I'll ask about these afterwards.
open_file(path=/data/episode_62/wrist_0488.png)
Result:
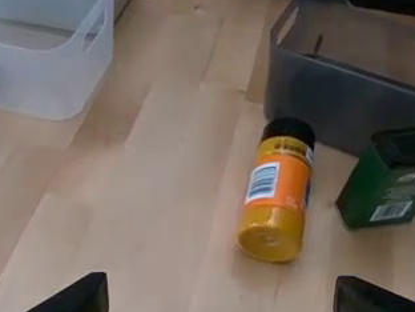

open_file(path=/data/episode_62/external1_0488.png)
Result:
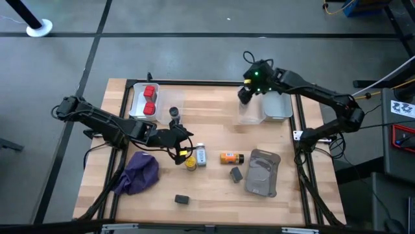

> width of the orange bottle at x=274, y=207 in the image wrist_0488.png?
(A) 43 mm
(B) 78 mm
A
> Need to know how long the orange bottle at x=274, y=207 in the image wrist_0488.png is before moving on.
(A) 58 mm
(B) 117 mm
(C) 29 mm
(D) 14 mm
B
